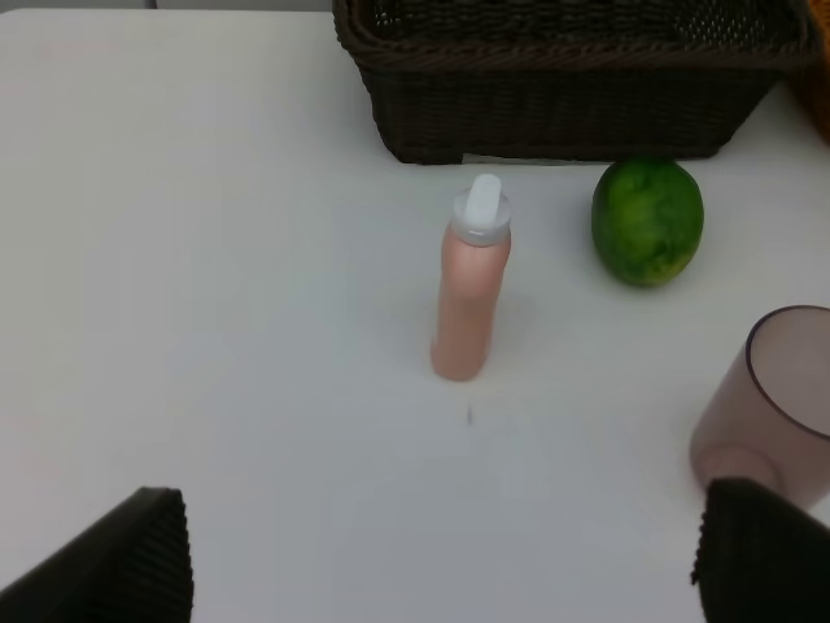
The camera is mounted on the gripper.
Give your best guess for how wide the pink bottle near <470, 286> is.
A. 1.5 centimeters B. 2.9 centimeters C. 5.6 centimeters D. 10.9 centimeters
B
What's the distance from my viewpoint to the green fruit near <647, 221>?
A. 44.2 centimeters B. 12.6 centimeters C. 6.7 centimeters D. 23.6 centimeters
A
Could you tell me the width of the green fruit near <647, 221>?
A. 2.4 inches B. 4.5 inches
A
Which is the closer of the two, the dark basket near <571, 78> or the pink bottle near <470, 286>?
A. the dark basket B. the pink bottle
B
